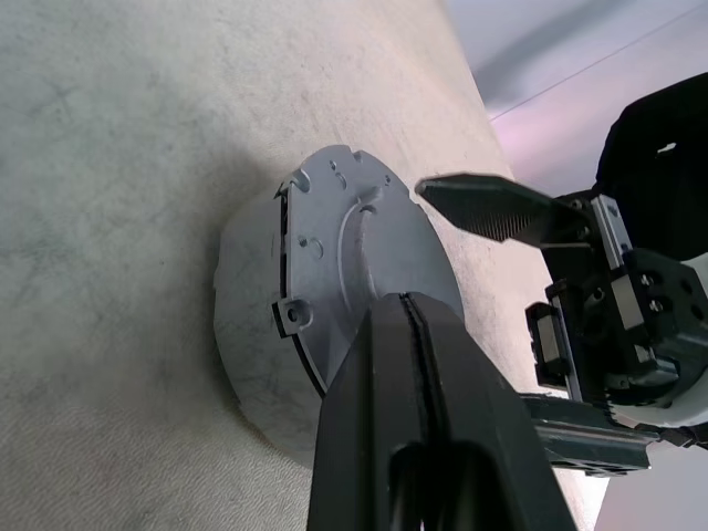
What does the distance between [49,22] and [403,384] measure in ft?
0.493

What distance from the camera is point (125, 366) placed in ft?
0.384

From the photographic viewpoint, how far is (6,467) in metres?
0.091

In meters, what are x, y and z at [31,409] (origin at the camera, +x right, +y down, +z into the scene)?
(-0.074, 0.032, 0.098)

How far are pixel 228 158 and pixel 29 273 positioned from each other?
87 millimetres

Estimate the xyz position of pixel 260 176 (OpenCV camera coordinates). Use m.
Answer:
(-0.040, -0.039, 0.186)

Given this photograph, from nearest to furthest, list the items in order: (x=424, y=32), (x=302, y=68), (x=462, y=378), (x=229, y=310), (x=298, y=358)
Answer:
(x=462, y=378), (x=298, y=358), (x=229, y=310), (x=302, y=68), (x=424, y=32)

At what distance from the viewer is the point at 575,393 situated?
0.486 ft

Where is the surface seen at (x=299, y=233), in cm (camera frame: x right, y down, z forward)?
(-1.4, -0.8, 11.0)

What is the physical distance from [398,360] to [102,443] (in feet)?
0.279

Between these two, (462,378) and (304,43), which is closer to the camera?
(462,378)

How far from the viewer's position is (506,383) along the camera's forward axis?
0.067 meters

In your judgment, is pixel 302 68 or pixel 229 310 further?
pixel 302 68

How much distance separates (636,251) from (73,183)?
0.181 meters

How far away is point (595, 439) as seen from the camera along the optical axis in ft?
0.405

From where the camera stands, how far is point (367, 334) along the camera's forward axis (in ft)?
0.247

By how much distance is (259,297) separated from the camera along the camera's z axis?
0.362ft

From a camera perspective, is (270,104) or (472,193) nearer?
(472,193)

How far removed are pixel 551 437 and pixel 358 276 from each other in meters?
0.068

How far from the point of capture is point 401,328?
0.252 ft

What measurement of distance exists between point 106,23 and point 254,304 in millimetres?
116

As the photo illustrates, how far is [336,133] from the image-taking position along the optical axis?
0.255 meters

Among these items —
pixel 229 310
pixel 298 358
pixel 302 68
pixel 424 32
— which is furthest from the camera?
pixel 424 32
